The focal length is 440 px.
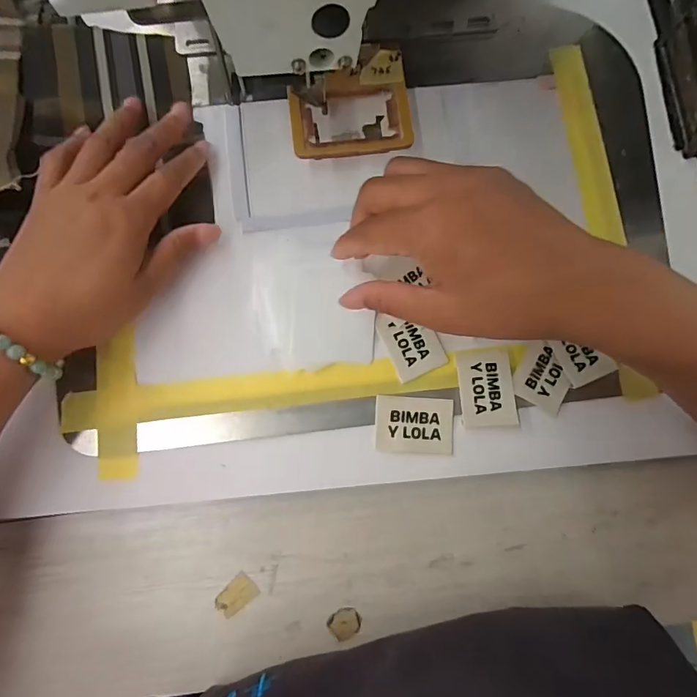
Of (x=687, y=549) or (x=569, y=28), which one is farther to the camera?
(x=569, y=28)

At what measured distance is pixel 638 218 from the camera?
307mm

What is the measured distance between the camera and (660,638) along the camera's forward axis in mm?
206

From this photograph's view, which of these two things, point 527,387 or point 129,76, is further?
point 129,76

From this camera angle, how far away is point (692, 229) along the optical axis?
306mm

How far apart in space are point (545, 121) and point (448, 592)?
33.4cm

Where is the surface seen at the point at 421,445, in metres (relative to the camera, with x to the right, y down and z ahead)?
(0.046, 0.061, 0.274)

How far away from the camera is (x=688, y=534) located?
0.288 m

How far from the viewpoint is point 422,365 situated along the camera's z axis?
28.3 centimetres

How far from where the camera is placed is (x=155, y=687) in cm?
26.3

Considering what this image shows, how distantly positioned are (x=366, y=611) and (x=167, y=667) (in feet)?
0.411

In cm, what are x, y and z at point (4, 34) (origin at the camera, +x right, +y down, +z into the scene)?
(-23.9, -21.8, 30.4)

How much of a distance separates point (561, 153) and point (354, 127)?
0.492ft

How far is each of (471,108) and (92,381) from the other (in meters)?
0.326

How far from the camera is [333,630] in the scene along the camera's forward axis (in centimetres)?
27.3

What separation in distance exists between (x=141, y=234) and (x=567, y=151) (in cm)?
29.4

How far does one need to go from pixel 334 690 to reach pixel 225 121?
13.81 inches

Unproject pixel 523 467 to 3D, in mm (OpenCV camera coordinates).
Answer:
(111, 76, 279)

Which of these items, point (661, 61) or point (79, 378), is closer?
point (79, 378)

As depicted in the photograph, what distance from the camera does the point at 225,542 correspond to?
28.0 cm

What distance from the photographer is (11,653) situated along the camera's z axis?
0.268 meters
